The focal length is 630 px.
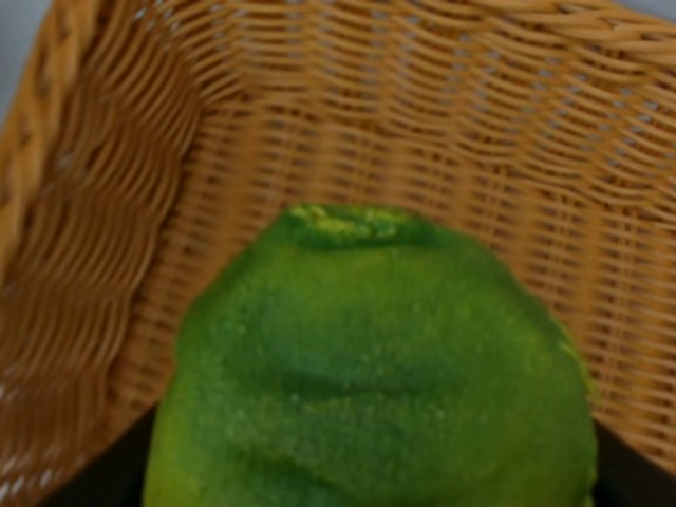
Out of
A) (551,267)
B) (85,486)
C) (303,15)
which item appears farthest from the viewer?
(551,267)

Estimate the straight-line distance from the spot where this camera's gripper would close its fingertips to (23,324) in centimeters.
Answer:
9.2

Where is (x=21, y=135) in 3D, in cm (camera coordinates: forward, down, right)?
(15.7, -3.0, -7.7)

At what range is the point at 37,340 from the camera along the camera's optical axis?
16.5 centimetres

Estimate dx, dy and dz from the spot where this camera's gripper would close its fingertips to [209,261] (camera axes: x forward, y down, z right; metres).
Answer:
(0.095, -0.030, -0.048)

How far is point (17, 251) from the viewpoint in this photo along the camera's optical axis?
152 mm

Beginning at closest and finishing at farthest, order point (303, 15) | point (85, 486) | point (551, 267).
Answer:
point (85, 486)
point (303, 15)
point (551, 267)

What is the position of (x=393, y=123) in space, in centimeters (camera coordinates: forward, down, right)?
(22.6, -4.8, 2.0)

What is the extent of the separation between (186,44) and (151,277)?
75mm

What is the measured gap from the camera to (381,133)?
0.230 metres

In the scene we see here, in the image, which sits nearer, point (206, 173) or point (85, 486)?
point (85, 486)

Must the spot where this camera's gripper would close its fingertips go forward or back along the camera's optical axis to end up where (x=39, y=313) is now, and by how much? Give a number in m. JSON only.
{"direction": "forward", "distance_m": 0.044}

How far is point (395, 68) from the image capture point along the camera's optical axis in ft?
0.669

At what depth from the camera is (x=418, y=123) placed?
22.2 centimetres

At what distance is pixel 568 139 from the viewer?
0.699ft

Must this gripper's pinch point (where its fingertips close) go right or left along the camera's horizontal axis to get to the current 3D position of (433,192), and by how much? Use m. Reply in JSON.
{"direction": "right", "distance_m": 0.030}

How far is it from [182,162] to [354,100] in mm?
63

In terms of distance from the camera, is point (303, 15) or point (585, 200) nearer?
point (303, 15)

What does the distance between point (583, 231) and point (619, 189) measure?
0.061 feet

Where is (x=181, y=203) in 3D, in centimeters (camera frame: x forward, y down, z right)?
(21.8, -1.9, -5.3)

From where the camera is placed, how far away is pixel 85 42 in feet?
0.521

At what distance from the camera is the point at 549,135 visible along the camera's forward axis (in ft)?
0.700

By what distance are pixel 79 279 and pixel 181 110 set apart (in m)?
0.066

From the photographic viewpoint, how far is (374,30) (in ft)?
0.637

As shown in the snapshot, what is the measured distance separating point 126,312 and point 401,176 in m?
0.104

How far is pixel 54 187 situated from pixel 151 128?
0.043 meters

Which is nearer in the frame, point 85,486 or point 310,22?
point 85,486
